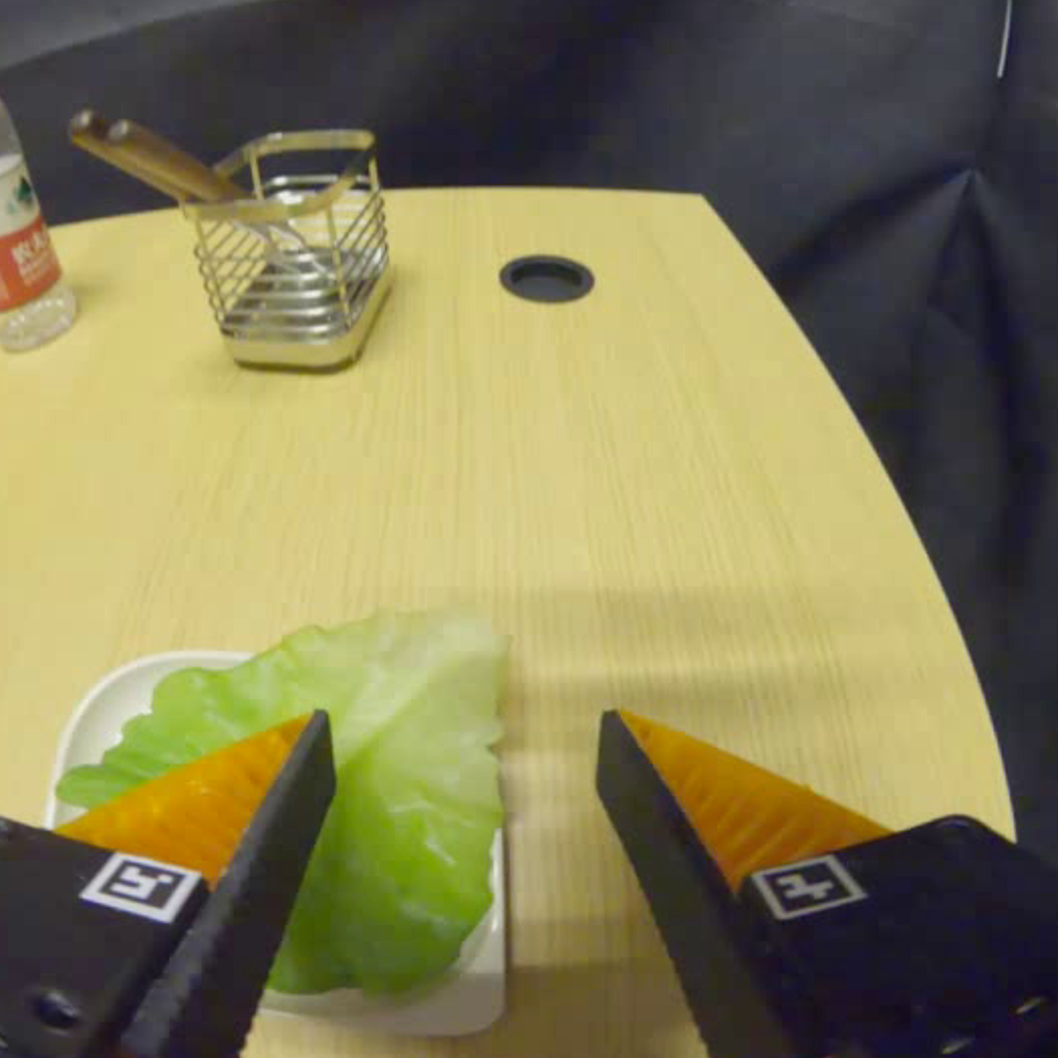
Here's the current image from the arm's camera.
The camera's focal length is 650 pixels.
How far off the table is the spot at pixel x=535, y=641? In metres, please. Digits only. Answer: 0.000
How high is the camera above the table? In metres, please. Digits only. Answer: 0.211
